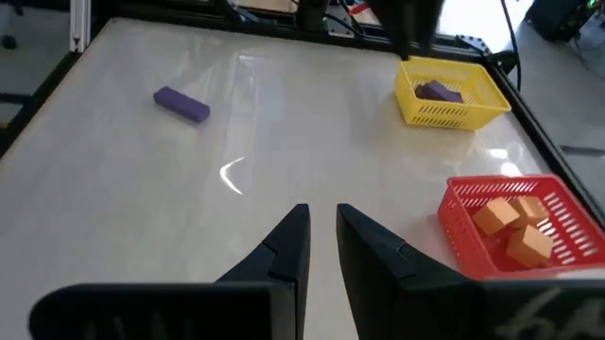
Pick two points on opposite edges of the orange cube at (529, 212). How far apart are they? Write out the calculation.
Actual size ≈ 3.3 cm
Opposite edges: (528, 197), (530, 224)
Size in pixels = √((530 - 528)² + (224 - 197)²) = 27 px
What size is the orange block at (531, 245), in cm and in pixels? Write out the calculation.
Actual size ≈ 3.9 cm
Opposite edges: (520, 262), (540, 232)
Size in pixels = √((540 - 520)² + (262 - 232)²) = 36 px
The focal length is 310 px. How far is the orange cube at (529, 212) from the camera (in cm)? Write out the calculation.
Depth = focal length × actual size / size in pixels = 310 × 3.3 / 27 = 37.9 cm
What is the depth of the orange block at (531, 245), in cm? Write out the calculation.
Depth = focal length × actual size / size in pixels = 310 × 3.9 / 36 = 33.6 cm
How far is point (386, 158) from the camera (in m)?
0.420
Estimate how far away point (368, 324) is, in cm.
7.8
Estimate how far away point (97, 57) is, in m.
0.465
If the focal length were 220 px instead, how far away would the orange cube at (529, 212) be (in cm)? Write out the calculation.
Depth = focal length × actual size / size in pixels = 220 × 3.3 / 27 = 26.9 cm
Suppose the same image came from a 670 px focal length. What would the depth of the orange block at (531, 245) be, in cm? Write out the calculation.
Depth = focal length × actual size / size in pixels = 670 × 3.9 / 36 = 72.6 cm
